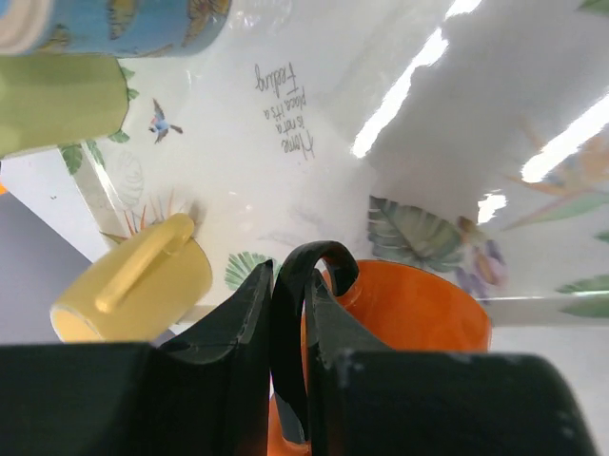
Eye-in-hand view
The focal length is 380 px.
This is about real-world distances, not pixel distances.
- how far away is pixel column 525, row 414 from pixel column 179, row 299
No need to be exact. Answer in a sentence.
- The direct distance between pixel column 179, row 299 and pixel column 525, row 414 works out to 30 cm.
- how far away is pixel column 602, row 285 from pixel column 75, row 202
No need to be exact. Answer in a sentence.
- The direct distance between pixel column 75, row 202 and pixel column 602, row 285 works out to 43 cm.
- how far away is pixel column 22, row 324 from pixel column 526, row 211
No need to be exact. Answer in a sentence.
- The direct distance between pixel column 526, row 211 and pixel column 22, row 324 works out to 45 cm.
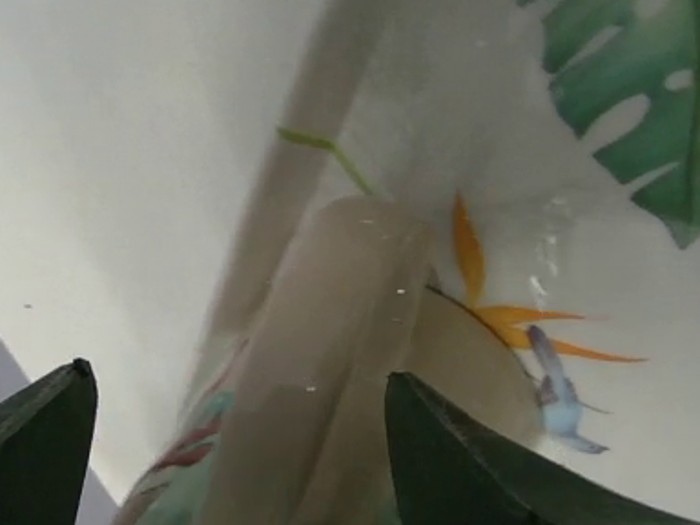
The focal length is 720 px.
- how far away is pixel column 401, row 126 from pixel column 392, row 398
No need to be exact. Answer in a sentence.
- The direct distance between pixel column 392, row 398 and pixel column 401, row 126 works out to 6 cm.
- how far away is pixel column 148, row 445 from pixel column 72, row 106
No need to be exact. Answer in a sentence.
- The direct distance between pixel column 72, row 106 and pixel column 148, row 445 works out to 18 cm.
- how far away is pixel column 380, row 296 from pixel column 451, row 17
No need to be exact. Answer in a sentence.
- The direct distance between pixel column 451, row 17 and pixel column 380, row 296 works out to 6 cm.
